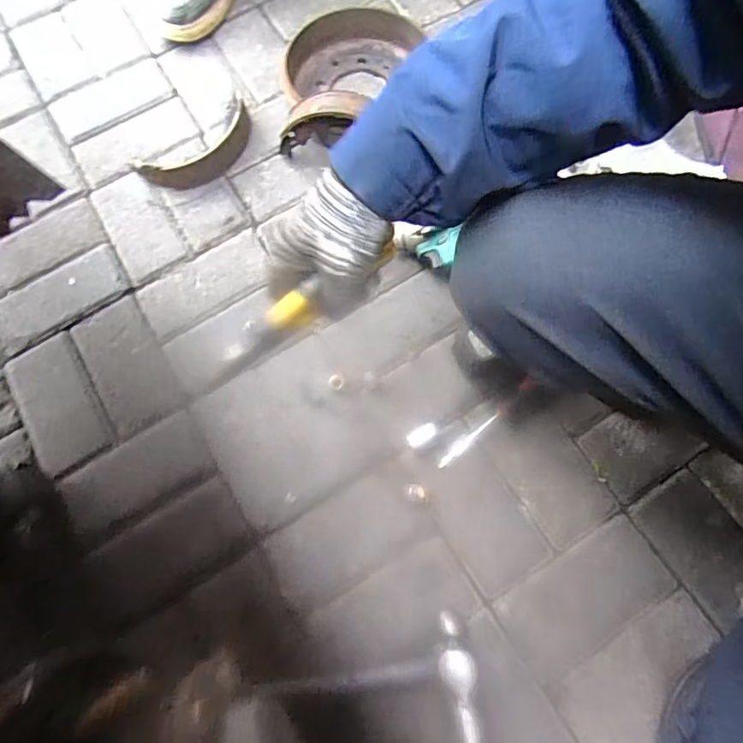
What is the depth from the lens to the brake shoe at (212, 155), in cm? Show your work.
Opposite edges: (146, 181), (249, 114)
Real size across the line of sight ≈ 18.6 cm
Size in pixels = sqrt((249 - 146)^2 + (181 - 114)^2) = 123 px
Focal length ≈ 480 px
Distance = focal length * real size / size in pixels = 480 * 18.6 / 123 = 72.6 cm
